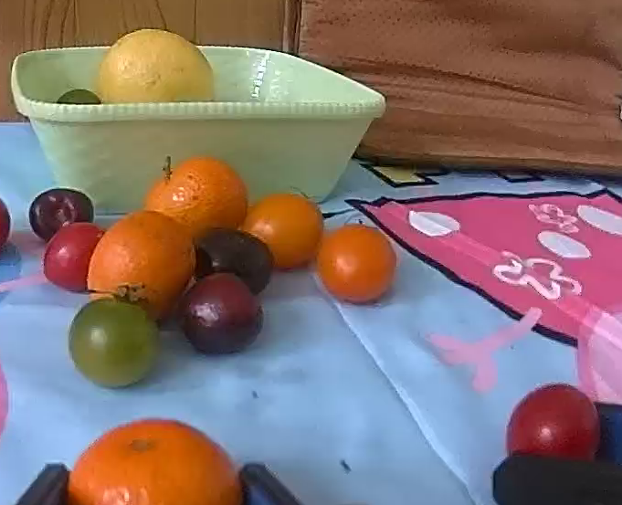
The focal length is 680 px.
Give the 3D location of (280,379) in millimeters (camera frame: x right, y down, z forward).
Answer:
(-9, 39, 210)

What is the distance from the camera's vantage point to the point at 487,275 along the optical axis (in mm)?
295

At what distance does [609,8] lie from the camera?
60.3 centimetres

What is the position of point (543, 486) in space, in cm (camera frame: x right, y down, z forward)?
(6.1, 5.6, 15.8)

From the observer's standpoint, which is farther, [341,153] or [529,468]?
[341,153]

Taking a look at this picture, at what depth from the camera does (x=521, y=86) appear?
0.589 metres

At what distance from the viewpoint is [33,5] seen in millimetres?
436

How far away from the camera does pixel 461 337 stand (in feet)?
0.808

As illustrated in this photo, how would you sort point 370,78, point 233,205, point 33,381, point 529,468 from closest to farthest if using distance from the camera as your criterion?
point 529,468
point 33,381
point 233,205
point 370,78

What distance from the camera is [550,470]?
0.159m

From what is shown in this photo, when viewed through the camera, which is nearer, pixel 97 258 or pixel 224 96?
pixel 97 258

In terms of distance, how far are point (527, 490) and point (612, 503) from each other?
2.7 cm

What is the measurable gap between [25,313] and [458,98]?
43.2cm

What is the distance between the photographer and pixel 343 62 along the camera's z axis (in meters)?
0.520

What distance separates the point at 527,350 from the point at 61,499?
0.181 meters

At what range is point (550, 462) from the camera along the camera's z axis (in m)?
0.161

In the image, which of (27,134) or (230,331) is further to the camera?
(27,134)

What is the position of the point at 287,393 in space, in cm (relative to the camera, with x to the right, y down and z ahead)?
(-0.7, 4.3, 20.4)

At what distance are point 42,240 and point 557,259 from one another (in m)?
0.240

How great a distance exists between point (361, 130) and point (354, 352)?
0.129m

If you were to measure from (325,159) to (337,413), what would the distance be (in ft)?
0.485

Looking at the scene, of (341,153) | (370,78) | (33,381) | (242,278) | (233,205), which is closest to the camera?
(33,381)

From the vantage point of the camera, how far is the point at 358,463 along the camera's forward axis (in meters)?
0.183
